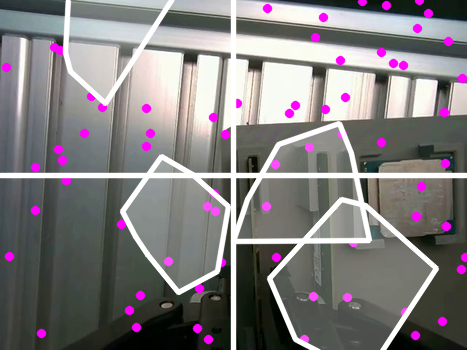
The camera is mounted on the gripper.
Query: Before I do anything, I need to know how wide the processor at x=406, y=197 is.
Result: 4.9 centimeters wide.
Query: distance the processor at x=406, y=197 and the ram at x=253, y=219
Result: Roughly 8.8 centimeters in a straight line.
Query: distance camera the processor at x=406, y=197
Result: It's 16.0 centimeters away.
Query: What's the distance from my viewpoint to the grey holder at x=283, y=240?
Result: Approximately 17.3 centimeters.
